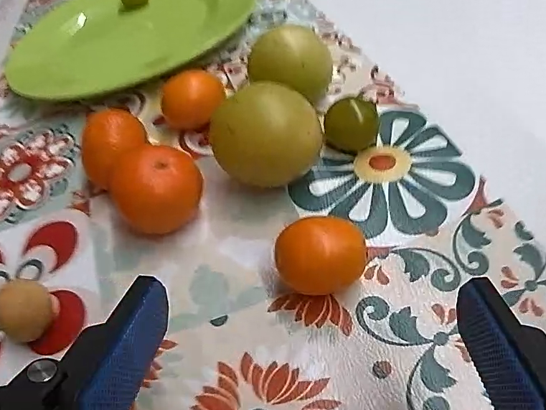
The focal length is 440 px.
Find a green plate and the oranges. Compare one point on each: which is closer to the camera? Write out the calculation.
Green plate: at (88, 66), depth ≈ 30.2 cm
Oranges: at (156, 188), depth ≈ 17.6 cm
Compare the depths: 17.6 < 30.2
Answer: oranges
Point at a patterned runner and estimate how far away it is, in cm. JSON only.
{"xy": [260, 396], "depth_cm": 14.3}
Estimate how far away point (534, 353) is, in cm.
7.8
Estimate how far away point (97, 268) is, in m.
0.184
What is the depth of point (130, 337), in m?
0.090
